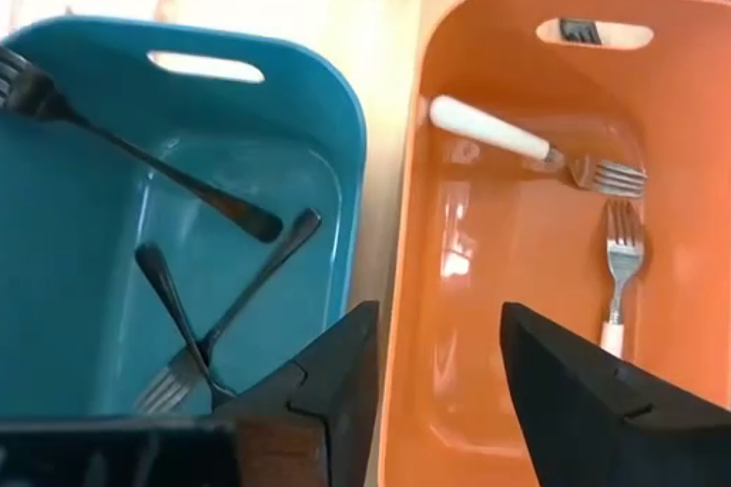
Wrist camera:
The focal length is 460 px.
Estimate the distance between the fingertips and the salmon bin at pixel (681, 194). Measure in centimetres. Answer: 26.0 cm.
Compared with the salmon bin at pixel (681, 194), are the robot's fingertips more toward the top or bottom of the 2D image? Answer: Bottom.
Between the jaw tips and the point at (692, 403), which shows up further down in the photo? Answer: The point at (692, 403).
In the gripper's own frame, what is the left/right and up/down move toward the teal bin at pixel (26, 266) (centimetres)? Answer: 21.4 cm left, 4.3 cm down.
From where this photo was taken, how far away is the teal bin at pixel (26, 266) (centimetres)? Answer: 24.8 cm.
